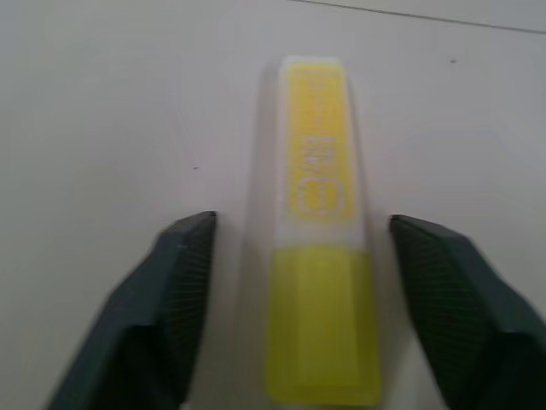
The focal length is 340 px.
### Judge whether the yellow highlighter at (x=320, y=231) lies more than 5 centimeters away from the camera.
yes

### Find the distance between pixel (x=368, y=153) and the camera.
11.9 centimeters

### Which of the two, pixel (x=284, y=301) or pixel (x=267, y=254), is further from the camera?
pixel (x=267, y=254)

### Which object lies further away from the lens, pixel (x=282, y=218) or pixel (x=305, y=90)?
pixel (x=305, y=90)

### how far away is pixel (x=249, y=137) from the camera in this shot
12.0 centimeters

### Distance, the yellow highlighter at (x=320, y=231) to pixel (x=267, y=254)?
2.1 centimeters

